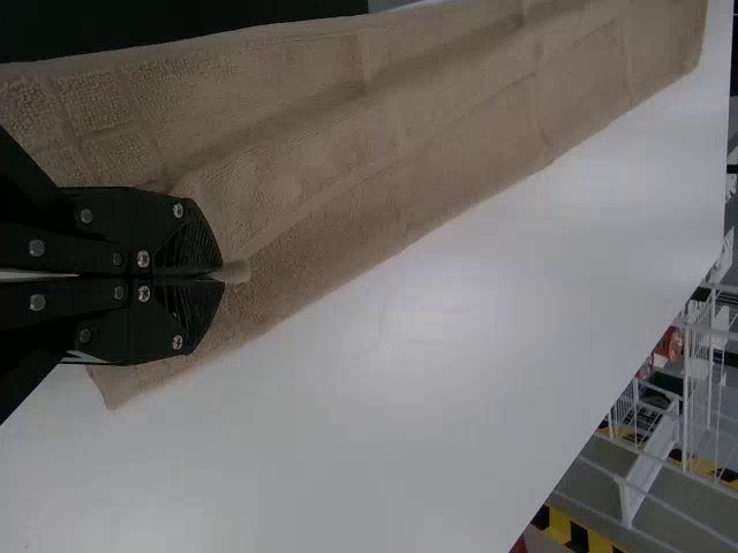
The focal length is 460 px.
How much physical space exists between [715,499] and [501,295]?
7.445ft

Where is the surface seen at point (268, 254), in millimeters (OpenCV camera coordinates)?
(-68, -13, 292)

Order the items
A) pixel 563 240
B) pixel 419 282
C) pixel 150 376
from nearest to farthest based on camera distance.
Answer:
1. pixel 150 376
2. pixel 419 282
3. pixel 563 240

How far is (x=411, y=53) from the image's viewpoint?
1.107ft

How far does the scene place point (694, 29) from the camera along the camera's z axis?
0.63m

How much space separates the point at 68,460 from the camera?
0.755ft

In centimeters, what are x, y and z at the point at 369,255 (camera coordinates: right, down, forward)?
(-0.4, -1.4, 33.9)

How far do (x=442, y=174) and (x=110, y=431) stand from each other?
0.29 meters

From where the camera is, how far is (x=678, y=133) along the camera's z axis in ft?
2.30

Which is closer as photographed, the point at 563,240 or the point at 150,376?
the point at 150,376

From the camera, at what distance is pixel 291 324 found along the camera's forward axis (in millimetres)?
305

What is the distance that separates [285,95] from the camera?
0.28 metres

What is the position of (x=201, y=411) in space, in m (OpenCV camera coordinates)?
(-0.104, 0.083, 0.272)

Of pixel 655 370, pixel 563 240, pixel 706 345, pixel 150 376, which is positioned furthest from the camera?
pixel 655 370

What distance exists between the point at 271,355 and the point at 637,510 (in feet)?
7.71

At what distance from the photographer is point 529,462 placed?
54.8 cm

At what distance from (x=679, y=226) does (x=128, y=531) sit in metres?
0.86

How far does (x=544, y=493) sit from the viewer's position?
586 mm

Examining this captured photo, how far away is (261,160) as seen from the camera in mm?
273

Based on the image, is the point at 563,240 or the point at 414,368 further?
the point at 563,240

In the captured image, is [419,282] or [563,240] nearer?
[419,282]

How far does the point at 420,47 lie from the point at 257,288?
0.715ft

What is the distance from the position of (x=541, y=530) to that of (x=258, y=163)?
242.8 centimetres
